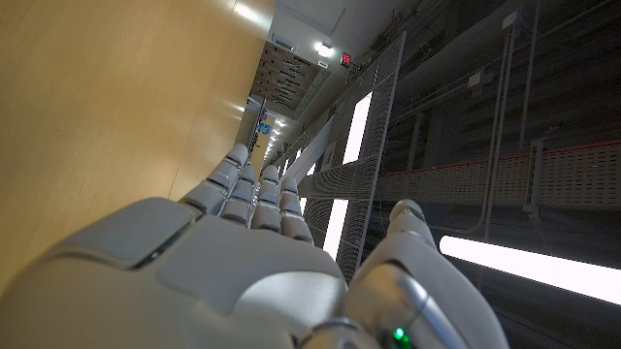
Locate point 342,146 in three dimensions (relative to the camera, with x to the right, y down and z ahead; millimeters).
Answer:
(701, -599, 4225)

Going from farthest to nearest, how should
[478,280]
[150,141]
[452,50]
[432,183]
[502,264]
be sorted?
1. [452,50]
2. [432,183]
3. [478,280]
4. [502,264]
5. [150,141]

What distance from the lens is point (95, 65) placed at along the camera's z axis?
0.196 meters

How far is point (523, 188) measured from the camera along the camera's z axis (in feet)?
4.840

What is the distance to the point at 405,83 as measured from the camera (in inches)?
126.01

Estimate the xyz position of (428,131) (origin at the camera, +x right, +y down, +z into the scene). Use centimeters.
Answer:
(160.4, -59.0, 282.9)

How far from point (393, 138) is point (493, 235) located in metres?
2.109

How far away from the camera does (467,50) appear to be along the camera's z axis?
2.386 m

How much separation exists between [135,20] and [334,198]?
3661 millimetres

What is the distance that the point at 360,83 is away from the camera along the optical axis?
4.212m

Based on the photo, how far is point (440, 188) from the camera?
83.02 inches

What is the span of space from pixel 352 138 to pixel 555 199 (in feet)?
9.141

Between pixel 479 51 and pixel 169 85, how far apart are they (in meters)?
3.085

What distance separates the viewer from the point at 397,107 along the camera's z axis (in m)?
3.550

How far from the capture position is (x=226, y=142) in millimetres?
946

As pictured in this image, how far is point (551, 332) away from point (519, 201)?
713 millimetres

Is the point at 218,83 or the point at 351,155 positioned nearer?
the point at 218,83

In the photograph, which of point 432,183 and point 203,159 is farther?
point 432,183

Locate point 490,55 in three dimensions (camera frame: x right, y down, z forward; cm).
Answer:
(196.0, -122.3, 229.2)

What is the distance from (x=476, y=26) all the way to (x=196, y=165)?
9.902 feet

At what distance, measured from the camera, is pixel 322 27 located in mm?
4524

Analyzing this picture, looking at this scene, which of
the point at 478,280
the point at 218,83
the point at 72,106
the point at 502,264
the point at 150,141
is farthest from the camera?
the point at 478,280

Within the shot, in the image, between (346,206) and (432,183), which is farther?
(346,206)
